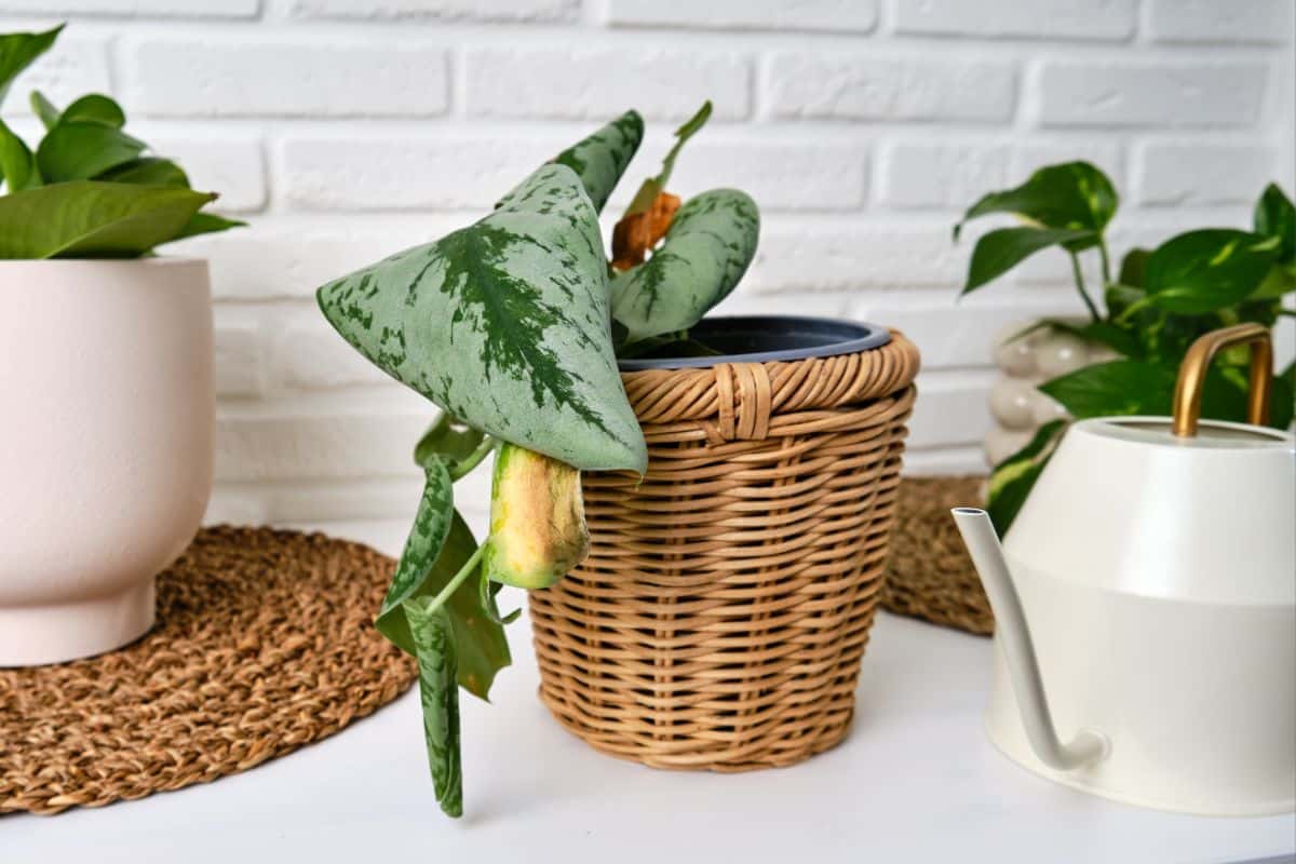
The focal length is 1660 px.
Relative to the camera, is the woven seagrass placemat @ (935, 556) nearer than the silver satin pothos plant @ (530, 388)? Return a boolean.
false
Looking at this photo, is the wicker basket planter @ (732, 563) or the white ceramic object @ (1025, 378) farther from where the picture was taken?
white ceramic object
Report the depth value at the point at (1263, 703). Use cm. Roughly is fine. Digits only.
60
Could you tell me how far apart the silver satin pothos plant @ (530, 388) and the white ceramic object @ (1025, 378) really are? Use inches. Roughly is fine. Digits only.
17
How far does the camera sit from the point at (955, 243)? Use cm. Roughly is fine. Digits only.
102
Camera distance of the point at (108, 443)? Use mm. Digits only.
681
